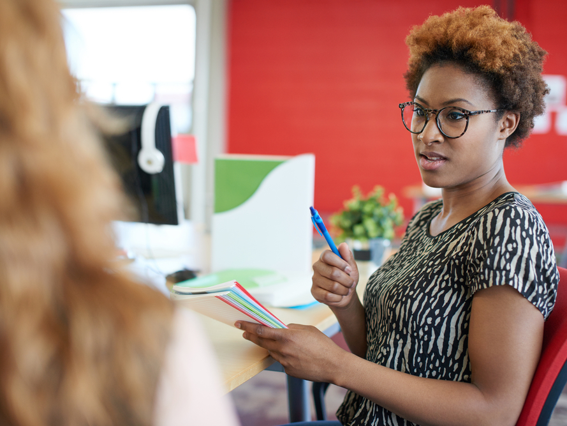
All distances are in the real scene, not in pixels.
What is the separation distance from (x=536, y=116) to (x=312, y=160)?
0.70 m

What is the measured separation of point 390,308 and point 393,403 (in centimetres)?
18

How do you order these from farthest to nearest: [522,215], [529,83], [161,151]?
[161,151] > [529,83] > [522,215]

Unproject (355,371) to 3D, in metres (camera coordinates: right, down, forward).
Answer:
(0.13, 0.27, 0.88)

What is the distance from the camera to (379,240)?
5.71 ft

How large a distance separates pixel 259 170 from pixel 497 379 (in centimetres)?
103

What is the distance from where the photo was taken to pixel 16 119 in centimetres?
38

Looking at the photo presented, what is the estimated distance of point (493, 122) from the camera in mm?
997

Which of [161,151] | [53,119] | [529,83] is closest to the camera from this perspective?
[53,119]

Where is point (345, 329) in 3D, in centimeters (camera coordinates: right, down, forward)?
(14, 26, 115)

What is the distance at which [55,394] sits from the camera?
39cm

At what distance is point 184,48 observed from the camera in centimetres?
596

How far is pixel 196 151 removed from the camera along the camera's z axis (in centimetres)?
225

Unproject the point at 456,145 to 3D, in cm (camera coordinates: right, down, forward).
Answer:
(34, -13, 100)

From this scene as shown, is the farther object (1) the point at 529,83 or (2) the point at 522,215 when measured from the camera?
(1) the point at 529,83

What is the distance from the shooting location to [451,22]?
1.08 m

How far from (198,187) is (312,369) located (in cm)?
536

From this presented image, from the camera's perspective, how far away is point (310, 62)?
588cm

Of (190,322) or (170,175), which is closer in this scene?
(190,322)

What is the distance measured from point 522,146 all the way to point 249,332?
0.75m

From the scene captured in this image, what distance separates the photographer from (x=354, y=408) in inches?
41.9

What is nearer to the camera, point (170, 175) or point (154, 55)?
point (170, 175)

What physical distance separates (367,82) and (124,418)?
5674mm
